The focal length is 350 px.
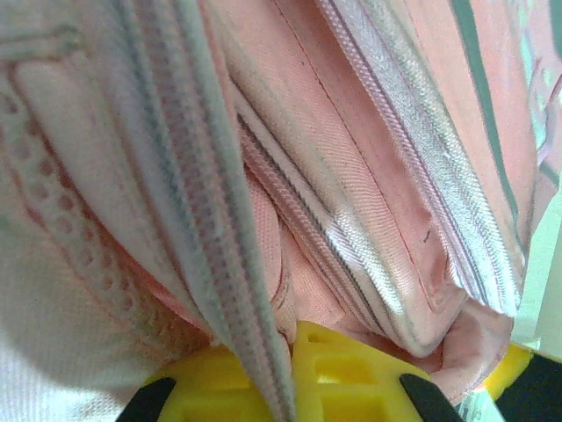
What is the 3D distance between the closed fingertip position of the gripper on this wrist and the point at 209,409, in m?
0.04

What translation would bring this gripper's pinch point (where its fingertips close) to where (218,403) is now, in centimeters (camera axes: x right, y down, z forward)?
(-1.2, -0.2, -3.5)

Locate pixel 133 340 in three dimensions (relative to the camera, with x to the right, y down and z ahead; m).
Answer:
(-0.031, 0.028, 0.072)

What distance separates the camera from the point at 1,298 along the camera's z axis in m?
0.06

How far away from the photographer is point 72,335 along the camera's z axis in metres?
0.07

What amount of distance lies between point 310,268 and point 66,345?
6.0cm

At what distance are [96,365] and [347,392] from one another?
5.1 cm

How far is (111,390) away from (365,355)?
54 millimetres

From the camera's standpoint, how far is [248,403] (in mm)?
57

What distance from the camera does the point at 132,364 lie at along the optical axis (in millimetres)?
74

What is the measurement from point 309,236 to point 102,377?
0.06 metres

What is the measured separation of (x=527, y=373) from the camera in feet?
0.60

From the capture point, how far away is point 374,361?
0.07 metres

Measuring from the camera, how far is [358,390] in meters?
0.06

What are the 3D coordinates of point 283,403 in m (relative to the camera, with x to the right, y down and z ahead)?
(0.000, 0.033, 0.057)

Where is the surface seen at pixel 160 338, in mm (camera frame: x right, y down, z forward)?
(-26, 28, 74)

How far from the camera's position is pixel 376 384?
0.198 feet

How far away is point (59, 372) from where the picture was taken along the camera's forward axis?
0.223ft
